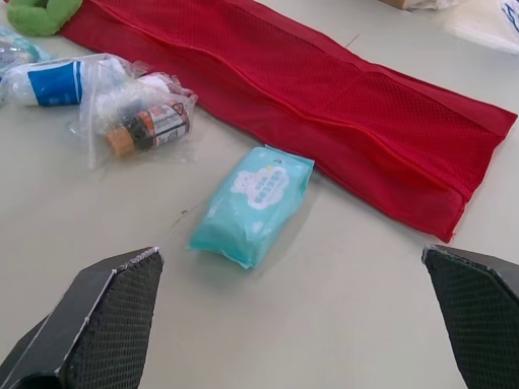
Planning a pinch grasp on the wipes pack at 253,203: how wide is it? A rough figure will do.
5 cm
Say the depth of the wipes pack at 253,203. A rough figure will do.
25 cm
